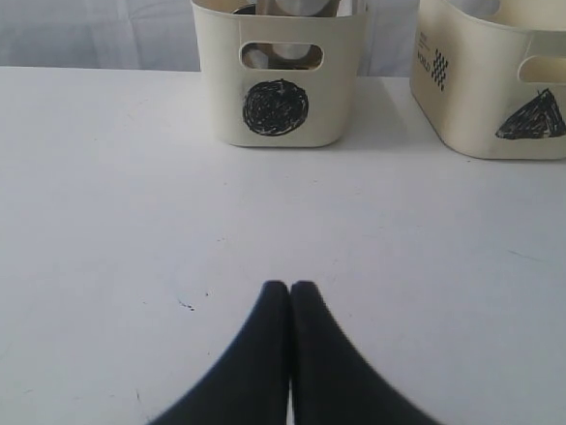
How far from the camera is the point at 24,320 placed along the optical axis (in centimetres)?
32.1

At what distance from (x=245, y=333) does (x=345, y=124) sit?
1.510 ft

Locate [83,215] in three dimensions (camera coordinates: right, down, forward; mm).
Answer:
(-171, 2, 413)

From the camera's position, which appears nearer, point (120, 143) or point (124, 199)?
point (124, 199)

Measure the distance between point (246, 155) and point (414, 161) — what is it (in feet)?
0.59

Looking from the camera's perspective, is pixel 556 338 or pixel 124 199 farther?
pixel 124 199

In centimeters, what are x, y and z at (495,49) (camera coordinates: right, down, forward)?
(19.5, -14.9, 43.4)

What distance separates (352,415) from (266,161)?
44.0 cm

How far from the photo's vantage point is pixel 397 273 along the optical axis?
0.37m

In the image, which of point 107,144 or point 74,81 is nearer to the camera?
point 107,144

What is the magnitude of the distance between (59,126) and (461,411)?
490 mm

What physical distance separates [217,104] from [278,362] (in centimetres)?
43.2

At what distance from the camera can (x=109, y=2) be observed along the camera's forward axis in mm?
703

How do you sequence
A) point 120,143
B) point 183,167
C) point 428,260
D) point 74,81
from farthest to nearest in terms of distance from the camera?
point 74,81
point 120,143
point 183,167
point 428,260

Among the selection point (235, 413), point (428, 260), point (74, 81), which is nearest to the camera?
point (235, 413)

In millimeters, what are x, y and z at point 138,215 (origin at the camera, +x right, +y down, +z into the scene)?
(-125, 2, 416)

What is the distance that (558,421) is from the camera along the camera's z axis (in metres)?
0.28

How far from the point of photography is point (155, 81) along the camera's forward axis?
0.65m

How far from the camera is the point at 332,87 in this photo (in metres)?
0.47

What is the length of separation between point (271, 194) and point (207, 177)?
6.9 centimetres

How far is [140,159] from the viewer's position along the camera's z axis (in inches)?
19.35

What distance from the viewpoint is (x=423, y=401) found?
0.29 m

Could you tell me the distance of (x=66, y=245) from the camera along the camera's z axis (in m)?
0.38
